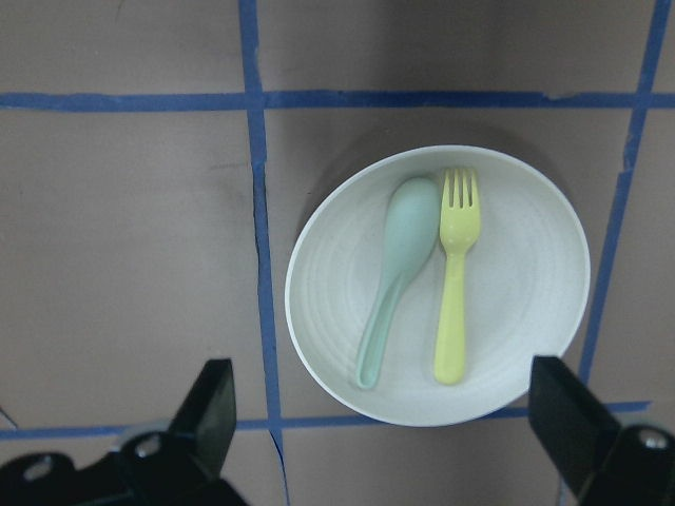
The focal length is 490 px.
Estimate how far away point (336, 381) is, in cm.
34.2
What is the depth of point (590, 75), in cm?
29.8
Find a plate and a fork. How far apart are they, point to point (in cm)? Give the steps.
Plate: at (528, 264), depth ≈ 34.3 cm
Fork: at (460, 208), depth ≈ 30.4 cm
Difference in the image plane ≈ 6.7 cm
Depth difference = 34.3 - 30.4 = 3.9 cm
Distance = √(difference in the image plane² + depth difference²) = √(6.7² + 3.9²) = 7.8 cm
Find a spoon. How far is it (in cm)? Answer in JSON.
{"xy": [413, 211], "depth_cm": 30.4}
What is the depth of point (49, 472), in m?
0.091
